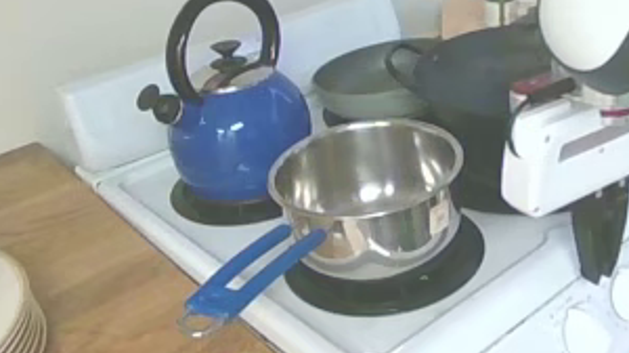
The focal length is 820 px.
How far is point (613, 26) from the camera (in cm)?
47.4
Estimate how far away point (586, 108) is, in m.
0.630
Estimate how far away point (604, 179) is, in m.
0.659
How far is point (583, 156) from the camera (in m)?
0.638
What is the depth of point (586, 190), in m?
0.649
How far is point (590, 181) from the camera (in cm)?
64.9
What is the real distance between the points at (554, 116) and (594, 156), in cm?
5.7
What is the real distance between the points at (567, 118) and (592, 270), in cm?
16.7
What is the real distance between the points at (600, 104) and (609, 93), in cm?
11.4
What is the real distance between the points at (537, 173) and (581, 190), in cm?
5.7
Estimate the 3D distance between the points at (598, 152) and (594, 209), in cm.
5.5
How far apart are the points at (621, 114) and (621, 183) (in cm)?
8.0
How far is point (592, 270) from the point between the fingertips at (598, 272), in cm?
1.3
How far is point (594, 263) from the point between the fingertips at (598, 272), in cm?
2.0
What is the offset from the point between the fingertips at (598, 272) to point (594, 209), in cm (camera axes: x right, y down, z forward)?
-1.4, -6.2, -4.3
